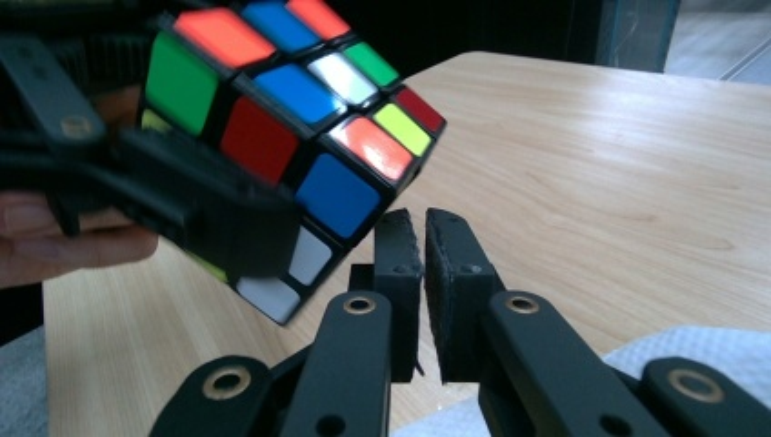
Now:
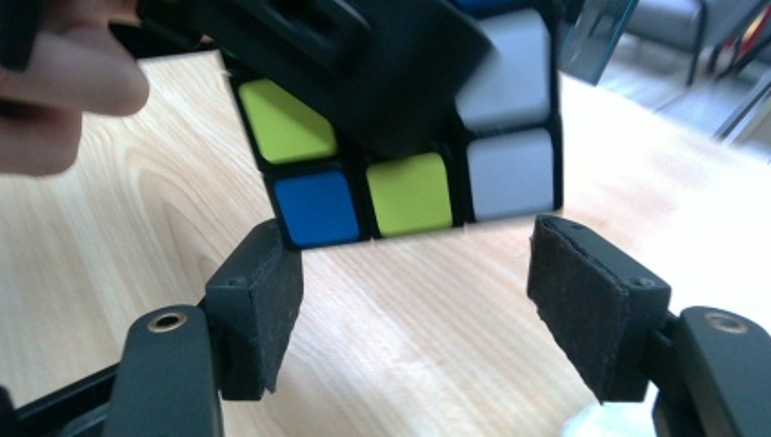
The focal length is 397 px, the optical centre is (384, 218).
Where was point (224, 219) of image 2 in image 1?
hidden
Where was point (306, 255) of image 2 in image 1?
hidden
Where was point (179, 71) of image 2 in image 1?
hidden
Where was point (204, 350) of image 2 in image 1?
on the gripper
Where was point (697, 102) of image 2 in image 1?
out of view
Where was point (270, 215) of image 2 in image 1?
hidden
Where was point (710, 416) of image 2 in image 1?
on the gripper
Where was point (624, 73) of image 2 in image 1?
[705, 23]
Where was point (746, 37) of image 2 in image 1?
out of view
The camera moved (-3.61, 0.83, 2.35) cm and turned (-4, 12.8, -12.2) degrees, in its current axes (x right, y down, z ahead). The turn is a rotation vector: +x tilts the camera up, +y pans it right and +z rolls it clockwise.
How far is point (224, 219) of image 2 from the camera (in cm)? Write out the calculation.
In image 1: hidden, so can't triangulate
Depth ≈ 22.4 cm
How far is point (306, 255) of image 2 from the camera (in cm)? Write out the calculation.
In image 1: hidden, so can't triangulate
Depth ≈ 21.1 cm
